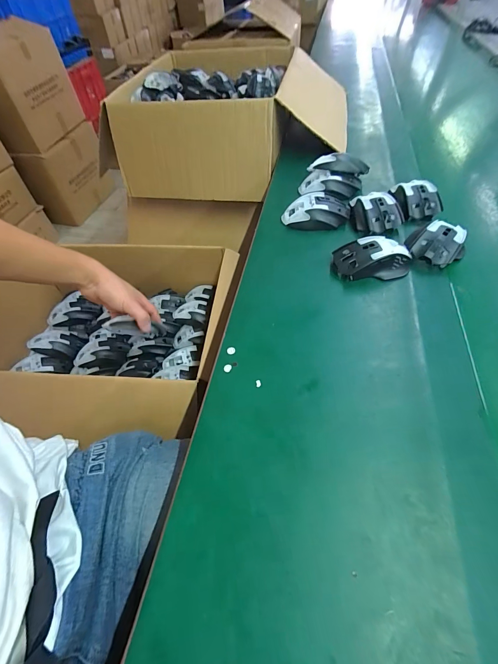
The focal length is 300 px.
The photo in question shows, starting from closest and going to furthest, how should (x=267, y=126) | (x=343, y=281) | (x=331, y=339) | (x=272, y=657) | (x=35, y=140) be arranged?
(x=272, y=657)
(x=331, y=339)
(x=343, y=281)
(x=267, y=126)
(x=35, y=140)

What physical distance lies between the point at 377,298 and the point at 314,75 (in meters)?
0.804

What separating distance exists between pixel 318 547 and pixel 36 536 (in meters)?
0.250

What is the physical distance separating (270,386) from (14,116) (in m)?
1.855

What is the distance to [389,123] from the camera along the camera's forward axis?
998mm

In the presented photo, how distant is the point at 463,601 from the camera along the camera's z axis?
22.8 cm

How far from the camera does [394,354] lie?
365 millimetres

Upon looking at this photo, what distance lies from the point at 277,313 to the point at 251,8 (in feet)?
4.158

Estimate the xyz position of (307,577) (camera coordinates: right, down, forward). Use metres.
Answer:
(0.048, 0.201, 0.249)

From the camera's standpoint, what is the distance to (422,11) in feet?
5.498

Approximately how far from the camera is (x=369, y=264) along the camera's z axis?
42.5 centimetres

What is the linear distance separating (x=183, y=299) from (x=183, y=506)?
0.558m

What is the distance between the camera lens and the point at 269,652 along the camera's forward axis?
22.3 centimetres

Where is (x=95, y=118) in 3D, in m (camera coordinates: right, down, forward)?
(-1.042, -1.445, 2.056)

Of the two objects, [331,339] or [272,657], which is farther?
[331,339]

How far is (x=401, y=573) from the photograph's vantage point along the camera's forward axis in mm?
242

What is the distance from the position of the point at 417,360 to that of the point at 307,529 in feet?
0.729

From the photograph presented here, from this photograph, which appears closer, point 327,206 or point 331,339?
point 331,339

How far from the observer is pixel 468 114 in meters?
1.333

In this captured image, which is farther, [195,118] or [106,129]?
[106,129]

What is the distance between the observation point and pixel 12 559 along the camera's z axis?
25.1cm

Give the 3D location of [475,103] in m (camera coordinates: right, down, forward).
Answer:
(0.950, -0.958, 1.274)

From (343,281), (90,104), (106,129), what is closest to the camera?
(343,281)
